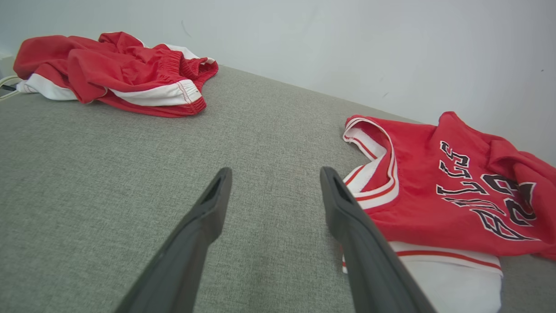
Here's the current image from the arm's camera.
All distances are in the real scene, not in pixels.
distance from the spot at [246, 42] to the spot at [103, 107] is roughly forty-two centimetres
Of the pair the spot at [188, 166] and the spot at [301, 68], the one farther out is the spot at [301, 68].
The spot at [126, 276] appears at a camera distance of twelve centimetres.
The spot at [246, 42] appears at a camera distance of fifty-six centimetres.
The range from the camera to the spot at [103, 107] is twenty-two centimetres.
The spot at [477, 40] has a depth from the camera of fifty-three centimetres.
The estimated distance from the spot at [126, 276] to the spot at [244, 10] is fifty-eight centimetres.
